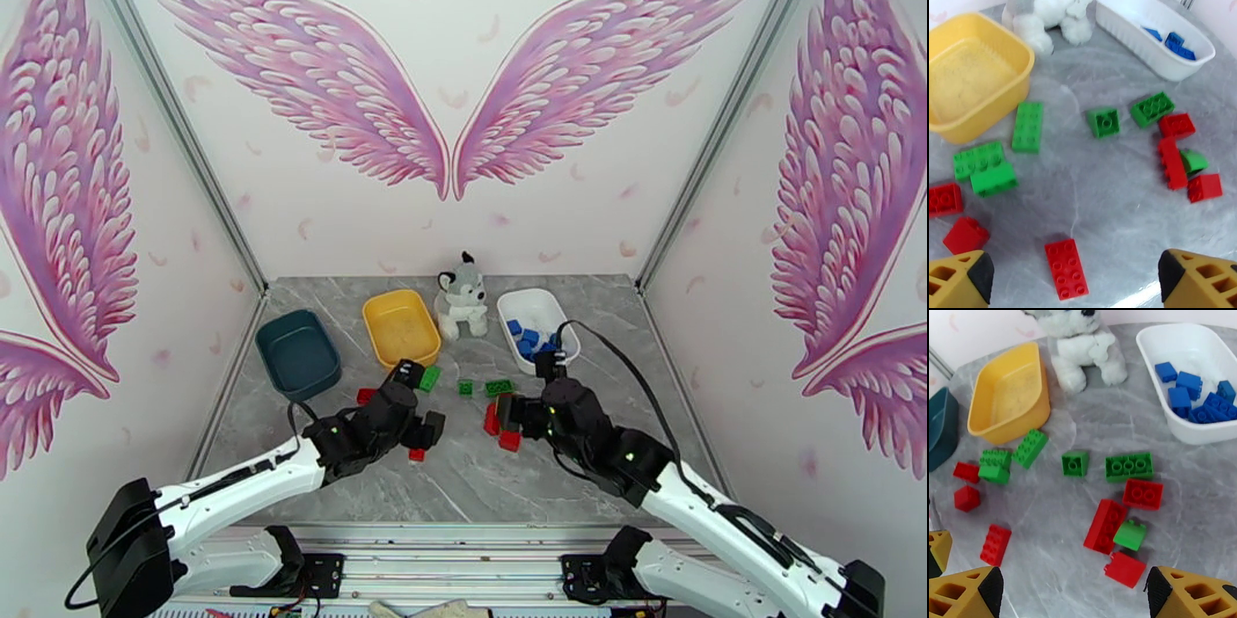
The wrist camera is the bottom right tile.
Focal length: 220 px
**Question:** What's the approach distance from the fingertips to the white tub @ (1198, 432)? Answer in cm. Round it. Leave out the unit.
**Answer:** 17

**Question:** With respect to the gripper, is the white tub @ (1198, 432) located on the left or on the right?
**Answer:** right

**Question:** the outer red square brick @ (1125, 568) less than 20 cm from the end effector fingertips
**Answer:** Yes

